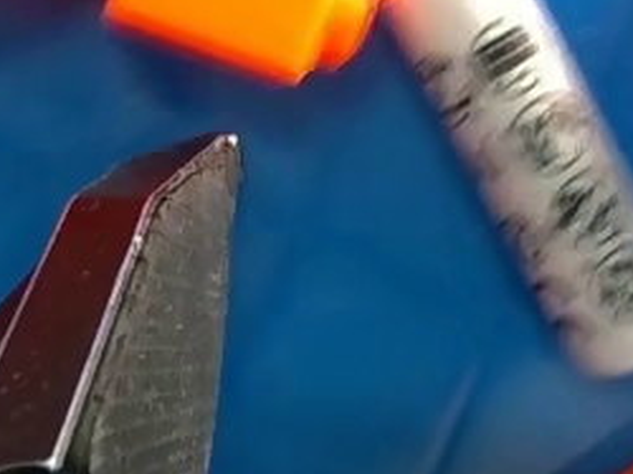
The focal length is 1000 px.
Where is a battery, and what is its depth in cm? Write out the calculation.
Position in the image: (540, 153)
Opposite edges: (479, 188), (604, 121)
Apparent size = sqrt((604 - 479)^2 + (188 - 121)^2) = 142 px
Real size: about 1.5 cm
Depth = focal length * real size / apparent size = 1000 * 1.5 / 142 = 10.6 cm
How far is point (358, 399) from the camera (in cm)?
11.0
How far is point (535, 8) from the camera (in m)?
0.107
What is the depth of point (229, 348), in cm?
10.7
